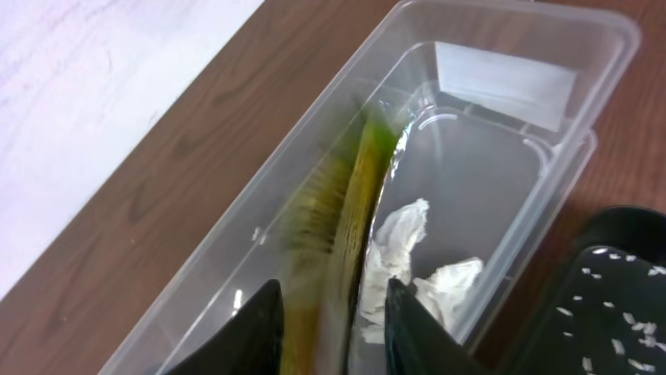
What depth would a depth sensor at the camera report for the white scrap at 401,233, in millimeters? Reply in plain English.

The estimated depth of the white scrap at 401,233 from the camera is 239mm.

which way to nudge the arm for the white scrap at 401,233, left or right
Reply in plain English.

For alignment with the white scrap at 401,233, the direction of travel is right.

